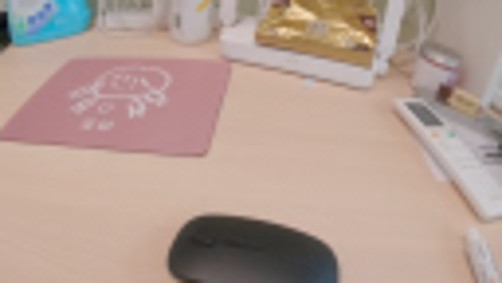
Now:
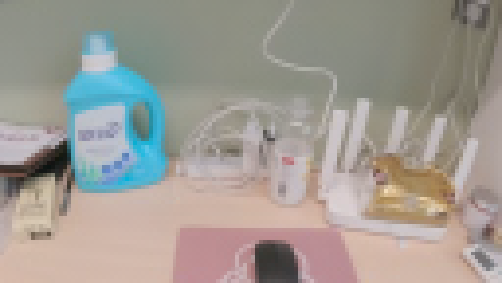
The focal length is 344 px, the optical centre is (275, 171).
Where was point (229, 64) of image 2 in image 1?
out of view
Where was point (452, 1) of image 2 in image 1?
out of view
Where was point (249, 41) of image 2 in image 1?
out of view
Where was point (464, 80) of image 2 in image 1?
out of view
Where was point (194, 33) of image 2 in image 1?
out of view
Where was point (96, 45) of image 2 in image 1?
out of view
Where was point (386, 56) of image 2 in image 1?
out of view
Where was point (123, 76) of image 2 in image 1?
out of view
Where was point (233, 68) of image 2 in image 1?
out of view
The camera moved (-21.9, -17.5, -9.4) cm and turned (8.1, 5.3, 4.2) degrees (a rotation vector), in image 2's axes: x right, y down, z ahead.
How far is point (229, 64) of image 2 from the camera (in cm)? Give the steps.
Match in image 1: out of view, so can't triangulate
Estimated depth ~ 60.4 cm
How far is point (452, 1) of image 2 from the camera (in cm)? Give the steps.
Match in image 1: out of view, so can't triangulate
Estimated depth ~ 55.3 cm
